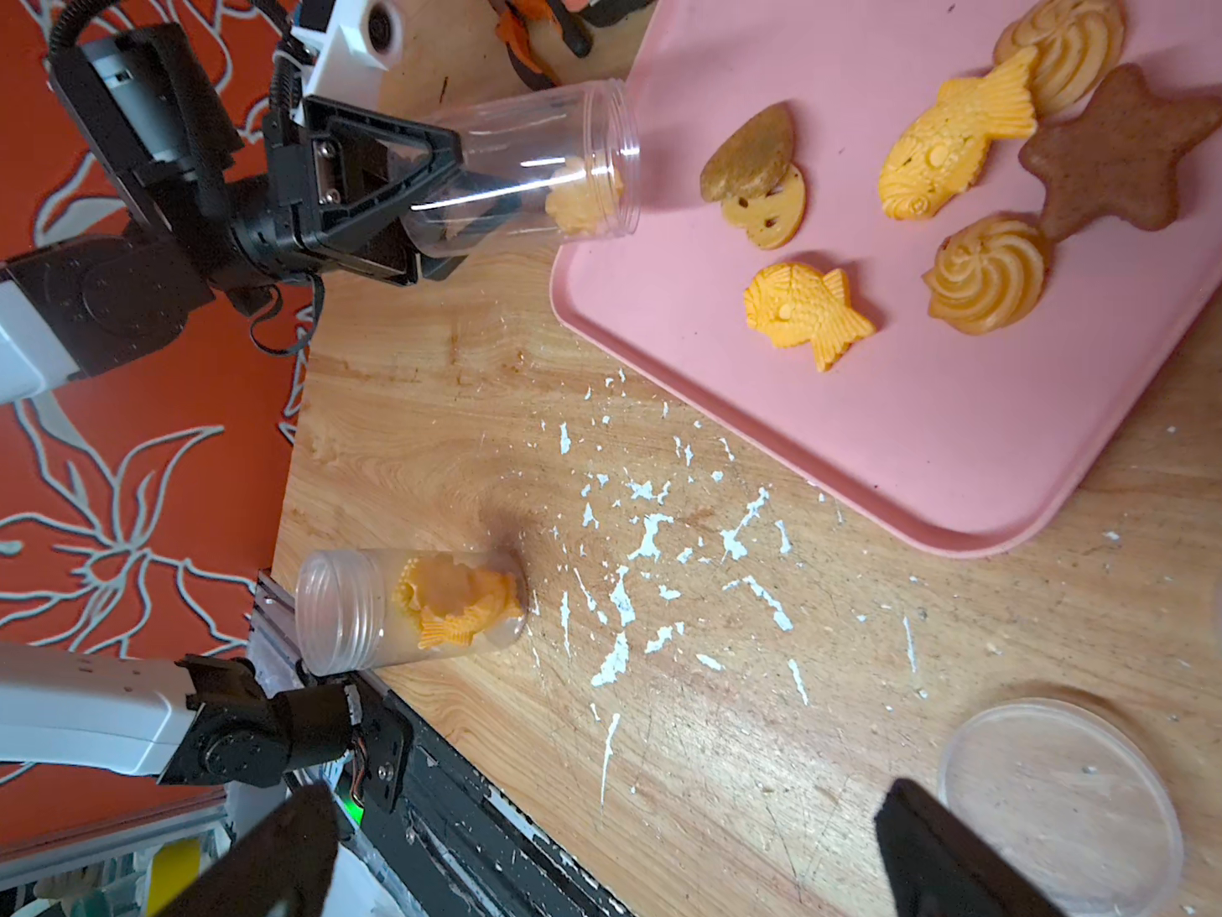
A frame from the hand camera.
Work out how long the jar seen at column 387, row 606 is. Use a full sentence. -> The estimated length of the jar seen at column 387, row 606 is 0.138m.
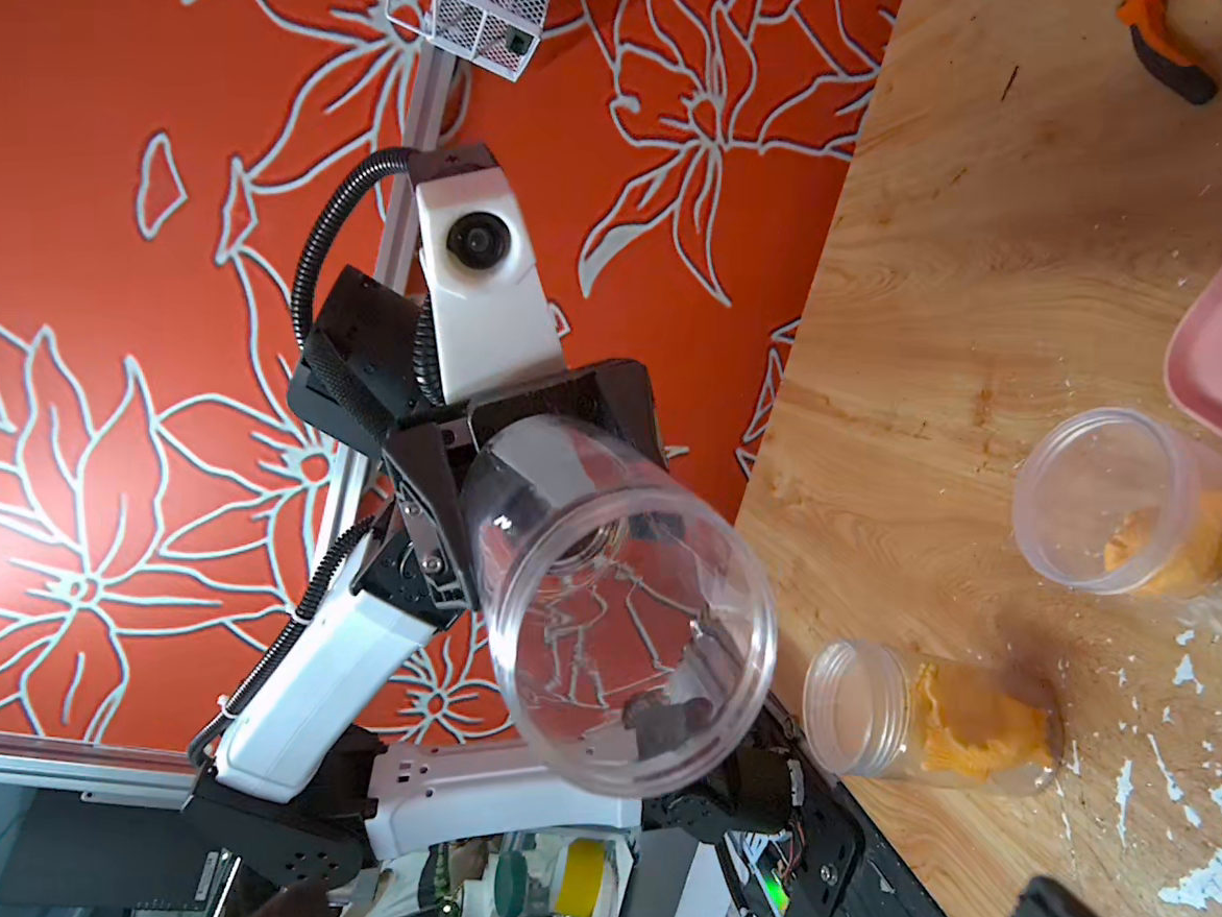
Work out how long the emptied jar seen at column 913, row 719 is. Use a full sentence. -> The estimated length of the emptied jar seen at column 913, row 719 is 0.142m.
